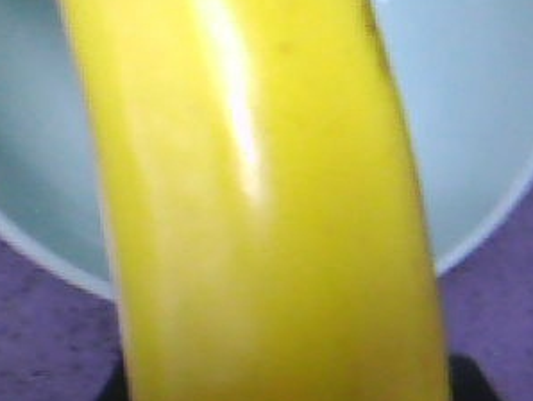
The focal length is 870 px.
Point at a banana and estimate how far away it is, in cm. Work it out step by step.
Position in the image: (283, 330)
Edge pixels: (105, 216), (403, 119)
Size in the image = √((403 − 105)² + (216 − 119)²) = 313 px
Physical size ≈ 3.0 cm
Depth = focal length × physical size / size in the image = 870 × 3.0 / 313 = 8.3 cm
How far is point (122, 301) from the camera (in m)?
0.085
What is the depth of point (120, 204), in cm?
8.2
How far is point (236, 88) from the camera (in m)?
0.076
